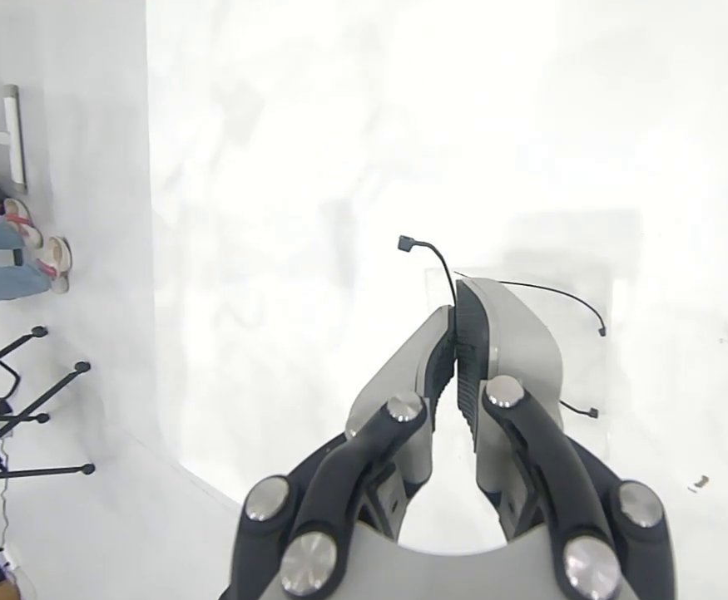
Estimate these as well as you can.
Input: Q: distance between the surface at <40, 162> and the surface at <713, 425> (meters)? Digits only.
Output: 2.69
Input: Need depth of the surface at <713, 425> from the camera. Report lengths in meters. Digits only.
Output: 0.15
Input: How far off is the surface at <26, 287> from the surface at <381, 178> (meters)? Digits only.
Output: 2.71
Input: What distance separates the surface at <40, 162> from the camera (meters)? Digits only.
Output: 2.17
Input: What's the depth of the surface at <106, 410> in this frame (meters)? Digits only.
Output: 2.29
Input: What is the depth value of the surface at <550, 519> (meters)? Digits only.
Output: 0.06
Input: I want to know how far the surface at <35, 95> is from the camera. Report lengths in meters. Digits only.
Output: 2.08
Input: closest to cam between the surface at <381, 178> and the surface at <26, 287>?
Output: surface at <381, 178>
